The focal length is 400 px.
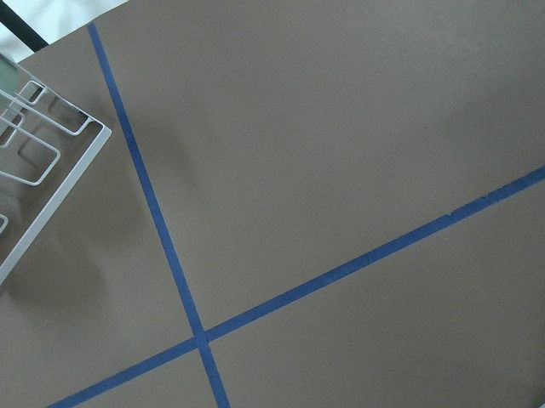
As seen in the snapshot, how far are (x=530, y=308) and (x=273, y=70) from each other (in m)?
0.31

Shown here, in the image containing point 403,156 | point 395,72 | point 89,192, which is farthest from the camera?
point 89,192

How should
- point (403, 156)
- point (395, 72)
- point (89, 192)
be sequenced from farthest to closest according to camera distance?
1. point (89, 192)
2. point (395, 72)
3. point (403, 156)

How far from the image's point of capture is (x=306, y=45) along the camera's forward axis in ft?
1.32

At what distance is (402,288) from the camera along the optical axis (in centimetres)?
32.0

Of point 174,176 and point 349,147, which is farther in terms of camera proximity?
point 174,176

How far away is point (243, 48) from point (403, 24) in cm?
16.2

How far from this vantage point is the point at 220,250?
0.36 meters

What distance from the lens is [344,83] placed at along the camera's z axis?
38.2 cm

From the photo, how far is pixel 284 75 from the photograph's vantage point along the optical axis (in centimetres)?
39.8

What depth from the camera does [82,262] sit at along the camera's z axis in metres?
0.39

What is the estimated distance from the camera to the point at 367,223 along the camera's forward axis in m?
0.34

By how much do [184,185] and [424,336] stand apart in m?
0.25

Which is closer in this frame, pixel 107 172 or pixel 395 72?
pixel 395 72

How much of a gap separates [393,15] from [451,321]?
0.29 m

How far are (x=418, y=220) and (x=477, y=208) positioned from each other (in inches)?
1.86

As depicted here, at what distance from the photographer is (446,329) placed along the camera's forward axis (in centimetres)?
30.6

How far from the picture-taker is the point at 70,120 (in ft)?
1.43

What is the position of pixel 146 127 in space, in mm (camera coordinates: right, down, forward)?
(-133, -82, 416)

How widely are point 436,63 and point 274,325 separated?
280 millimetres

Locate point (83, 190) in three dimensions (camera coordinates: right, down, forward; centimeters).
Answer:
(-19.7, -1.6, 41.0)

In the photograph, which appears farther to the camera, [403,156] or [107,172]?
[107,172]

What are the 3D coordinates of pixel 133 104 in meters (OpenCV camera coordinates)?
(-0.151, -0.110, 0.427)
